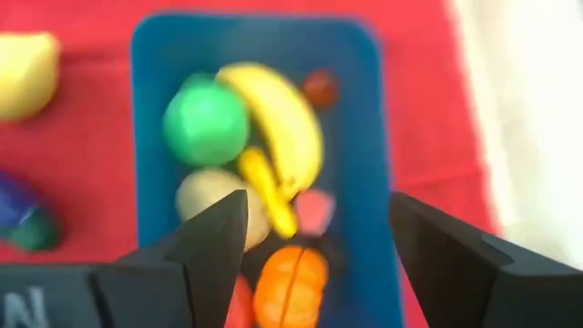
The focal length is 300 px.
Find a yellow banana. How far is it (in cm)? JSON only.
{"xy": [277, 134], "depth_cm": 18.2}
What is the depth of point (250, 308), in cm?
16.5
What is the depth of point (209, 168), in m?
0.18
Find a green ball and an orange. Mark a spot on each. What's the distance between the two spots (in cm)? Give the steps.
Green ball: pixel (205, 123), depth: about 15.7 cm
Orange: pixel (291, 286), depth: about 16.0 cm
Difference across the image: about 10.0 cm
Depth difference = 16.0 - 15.7 = 0.3 cm
Straight-line distance = sqrt(difference across the image^2 + depth difference^2) = sqrt(10.0^2 + 0.3^2) = 10.0 cm
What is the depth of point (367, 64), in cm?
16.5
